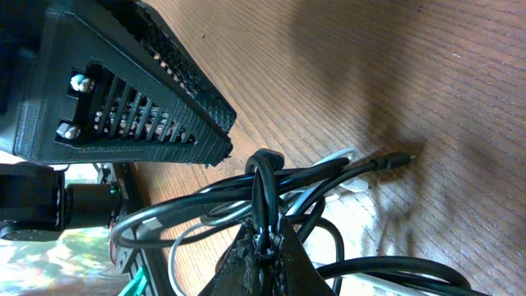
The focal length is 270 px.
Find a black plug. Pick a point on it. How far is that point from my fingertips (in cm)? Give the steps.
Where the fingertips would meet: at (260, 244), depth: about 9.5 cm
Black plug: at (395, 159), depth: about 15.0 cm
Forward = object depth - fingertip depth = 15.0 - 9.5 = 5.5 cm
Right of the fingertips: about 7.6 cm
Down from the fingertips: about -2.7 cm
Distance = sqrt(forward^2 + right^2 + down^2) = sqrt(5.5^2 + 7.6^2 + (-2.7)^2) = 9.8 cm
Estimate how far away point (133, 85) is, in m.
0.098
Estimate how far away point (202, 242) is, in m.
0.280
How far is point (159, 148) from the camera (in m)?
0.115
